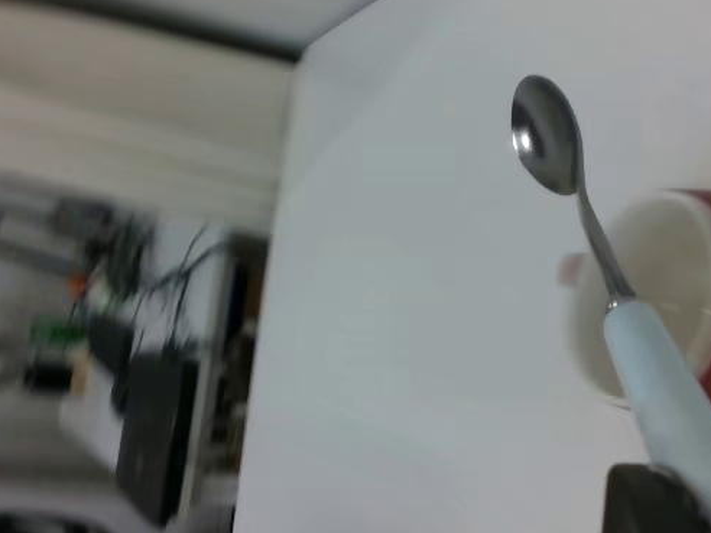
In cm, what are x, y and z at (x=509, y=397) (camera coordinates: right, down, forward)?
(8.9, 7.6, 50.9)

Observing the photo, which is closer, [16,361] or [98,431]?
[98,431]

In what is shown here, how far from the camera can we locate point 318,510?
721mm

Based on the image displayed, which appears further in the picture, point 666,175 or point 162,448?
point 162,448

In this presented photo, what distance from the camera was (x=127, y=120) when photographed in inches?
32.80

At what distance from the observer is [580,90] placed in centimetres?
49.6

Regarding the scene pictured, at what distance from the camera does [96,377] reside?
6.619 ft

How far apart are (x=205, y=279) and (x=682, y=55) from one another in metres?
0.987

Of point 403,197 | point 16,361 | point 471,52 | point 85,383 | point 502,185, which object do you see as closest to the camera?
point 502,185

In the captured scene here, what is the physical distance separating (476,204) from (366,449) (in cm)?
21.1

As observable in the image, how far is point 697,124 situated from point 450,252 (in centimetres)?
20.9

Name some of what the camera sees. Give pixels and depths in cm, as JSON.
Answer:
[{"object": "blue spoon", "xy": [630, 331], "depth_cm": 14.0}, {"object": "table", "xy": [408, 366], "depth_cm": 61.9}]

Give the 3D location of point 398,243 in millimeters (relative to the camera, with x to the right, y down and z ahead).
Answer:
(32, -17, 659)

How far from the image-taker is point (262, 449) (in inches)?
33.42

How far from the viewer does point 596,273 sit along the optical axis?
1.104 feet

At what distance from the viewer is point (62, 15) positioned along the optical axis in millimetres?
814

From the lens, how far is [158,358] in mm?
1415

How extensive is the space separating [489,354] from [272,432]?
352 millimetres
